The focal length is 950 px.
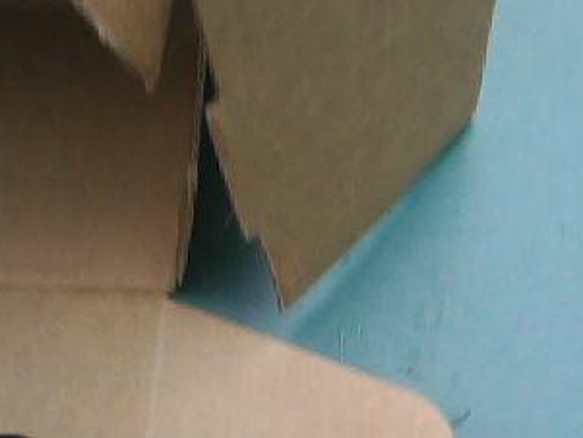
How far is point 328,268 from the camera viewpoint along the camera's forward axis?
0.303 meters

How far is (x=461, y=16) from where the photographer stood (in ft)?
0.833

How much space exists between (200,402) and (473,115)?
0.135 m

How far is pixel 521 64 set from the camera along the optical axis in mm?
339

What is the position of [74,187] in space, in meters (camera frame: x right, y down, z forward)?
(-0.073, -0.011, 0.334)

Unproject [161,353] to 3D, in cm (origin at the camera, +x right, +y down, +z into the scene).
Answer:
(-4.2, 4.4, 31.5)

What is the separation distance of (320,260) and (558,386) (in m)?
0.090

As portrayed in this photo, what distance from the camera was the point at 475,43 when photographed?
0.918ft

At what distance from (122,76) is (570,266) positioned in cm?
16.8

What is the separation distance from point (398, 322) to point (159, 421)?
0.083 meters

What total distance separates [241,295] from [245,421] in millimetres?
42

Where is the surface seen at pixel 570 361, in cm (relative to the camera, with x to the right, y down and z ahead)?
(9.2, 4.7, 30.6)

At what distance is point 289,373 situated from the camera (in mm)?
311

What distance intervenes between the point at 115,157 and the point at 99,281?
1.72 inches

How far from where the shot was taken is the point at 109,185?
33.3 cm

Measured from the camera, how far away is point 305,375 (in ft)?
1.018

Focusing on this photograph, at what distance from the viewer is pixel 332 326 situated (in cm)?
31.5

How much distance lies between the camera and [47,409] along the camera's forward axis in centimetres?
31.2
